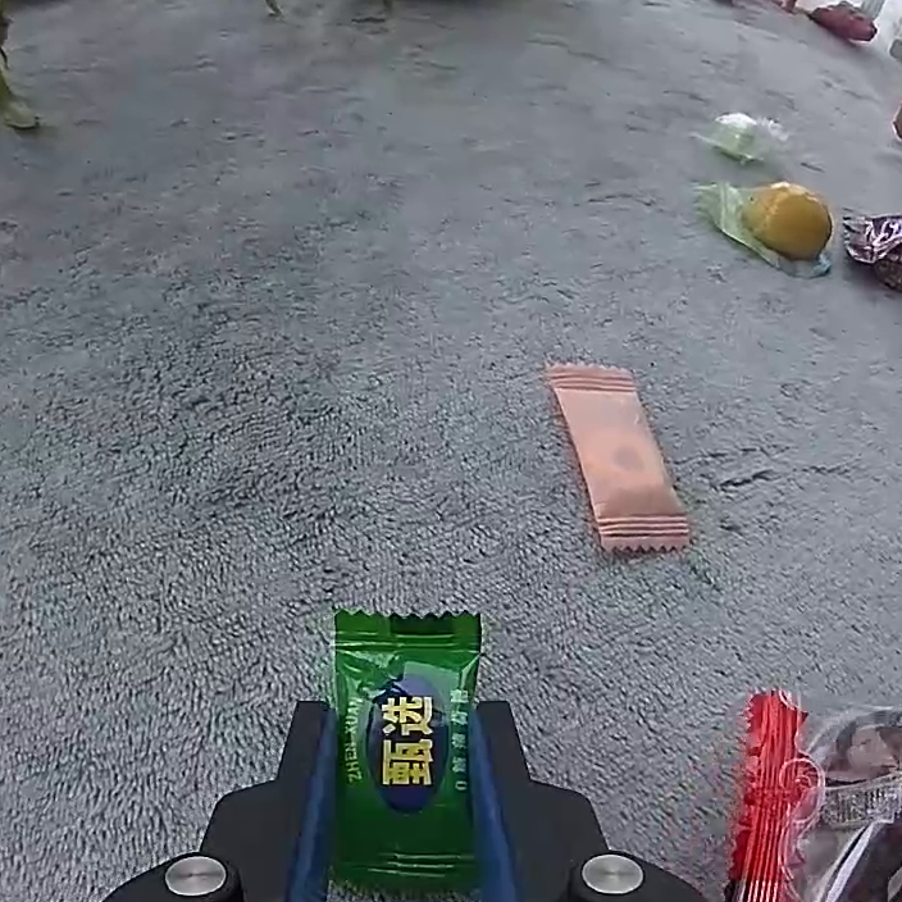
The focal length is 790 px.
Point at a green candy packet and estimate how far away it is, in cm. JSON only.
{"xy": [400, 668], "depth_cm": 12.8}
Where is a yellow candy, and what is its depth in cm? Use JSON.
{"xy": [784, 217], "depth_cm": 21.8}
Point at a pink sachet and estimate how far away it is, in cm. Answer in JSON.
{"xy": [634, 506], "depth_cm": 16.0}
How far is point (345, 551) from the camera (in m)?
0.152
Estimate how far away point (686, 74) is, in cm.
29.8
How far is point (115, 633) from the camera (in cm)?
13.8
